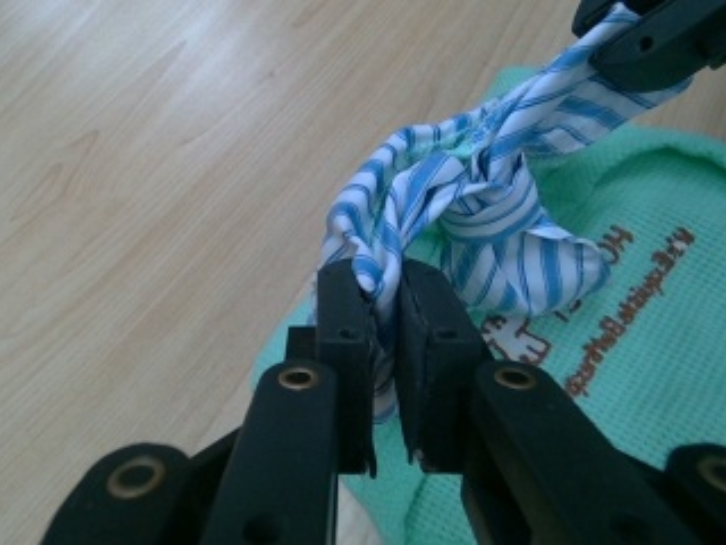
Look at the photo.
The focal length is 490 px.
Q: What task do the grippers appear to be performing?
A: Tying or untying a fabric strap
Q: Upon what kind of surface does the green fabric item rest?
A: A light wood-grain surface
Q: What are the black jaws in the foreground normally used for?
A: Gripping and holding objects
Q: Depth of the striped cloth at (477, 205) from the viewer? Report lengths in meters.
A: around 0.110 metres
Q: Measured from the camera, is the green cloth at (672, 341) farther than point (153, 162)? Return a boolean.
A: false
